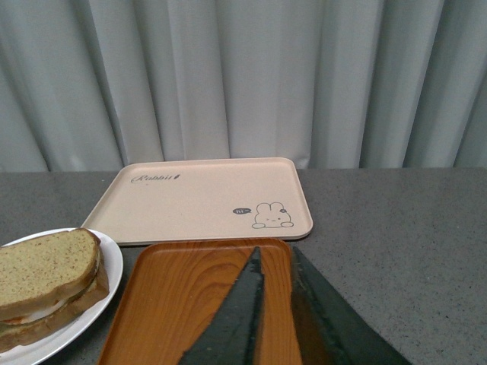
Quick check: fingertips to the plate at x=44, y=345, along the approach axis, how far in cm? Round it. Number only. Answer: 11
gripper to the plate at x=44, y=345: go left or go right? Answer: left
